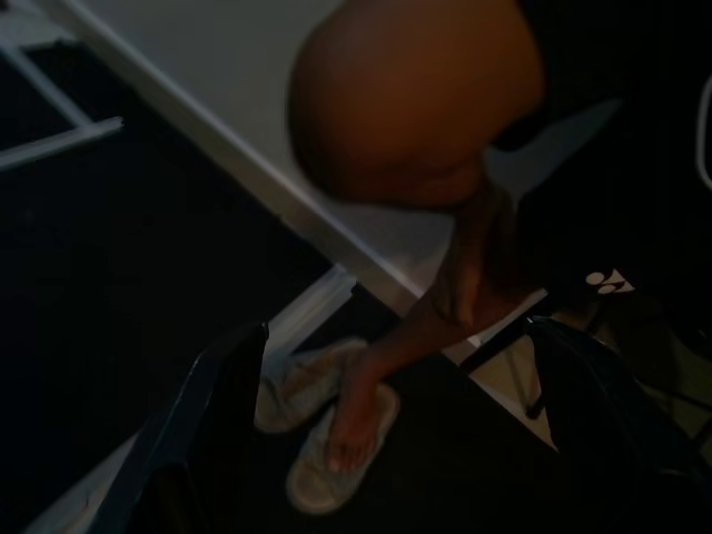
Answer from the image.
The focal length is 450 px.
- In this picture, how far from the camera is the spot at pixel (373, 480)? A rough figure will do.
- 834 mm
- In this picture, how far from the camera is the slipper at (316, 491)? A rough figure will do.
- 766 mm
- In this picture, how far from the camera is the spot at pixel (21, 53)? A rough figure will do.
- 1125 mm
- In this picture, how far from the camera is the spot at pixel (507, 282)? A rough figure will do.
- 649 mm
